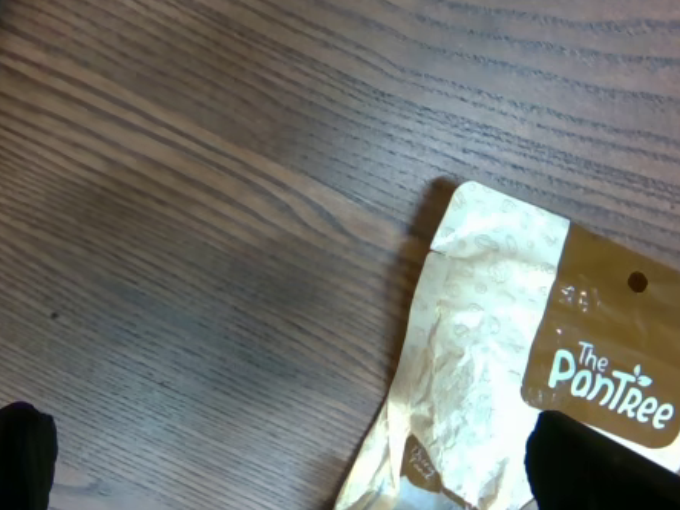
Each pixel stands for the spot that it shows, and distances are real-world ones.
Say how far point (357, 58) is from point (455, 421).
13.7 centimeters
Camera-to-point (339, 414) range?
21.5 centimeters
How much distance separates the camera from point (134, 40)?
17.9 centimeters
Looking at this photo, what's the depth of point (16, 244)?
19.0 centimeters
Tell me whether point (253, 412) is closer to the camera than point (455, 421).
no
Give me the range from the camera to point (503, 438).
18.0 centimeters
